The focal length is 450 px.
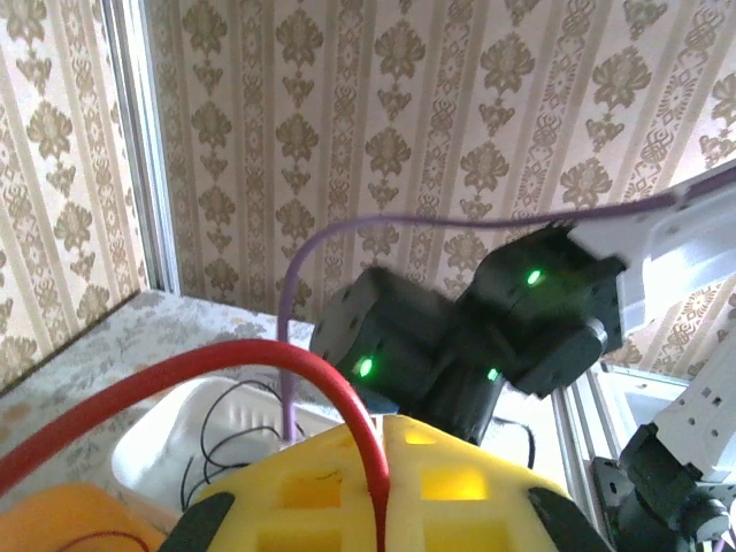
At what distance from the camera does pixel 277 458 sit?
0.075m

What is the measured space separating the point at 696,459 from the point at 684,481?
0.024 metres

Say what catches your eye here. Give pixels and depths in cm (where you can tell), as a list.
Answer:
- thin black wire (207,458)
- lilac arm hose (380,221)
- white tray (150,442): 48.5 cm
- red cable (232,355)

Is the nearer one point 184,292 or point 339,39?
point 339,39

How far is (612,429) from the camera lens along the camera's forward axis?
24.18 inches

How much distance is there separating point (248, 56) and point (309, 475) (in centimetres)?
68.0

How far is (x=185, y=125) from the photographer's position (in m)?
0.704

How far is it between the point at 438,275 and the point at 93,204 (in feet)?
1.773

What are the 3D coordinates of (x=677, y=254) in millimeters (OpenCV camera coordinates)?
(170, -12, 247)

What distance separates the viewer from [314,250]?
0.759 metres

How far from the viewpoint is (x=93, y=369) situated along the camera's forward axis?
0.616 m

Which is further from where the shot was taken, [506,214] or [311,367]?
[506,214]

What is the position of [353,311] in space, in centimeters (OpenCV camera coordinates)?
(-1.0, 1.9, 25.2)

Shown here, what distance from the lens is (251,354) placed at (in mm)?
59

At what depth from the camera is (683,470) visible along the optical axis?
1.272 feet

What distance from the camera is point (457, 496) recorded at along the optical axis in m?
0.073

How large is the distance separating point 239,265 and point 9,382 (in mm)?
365
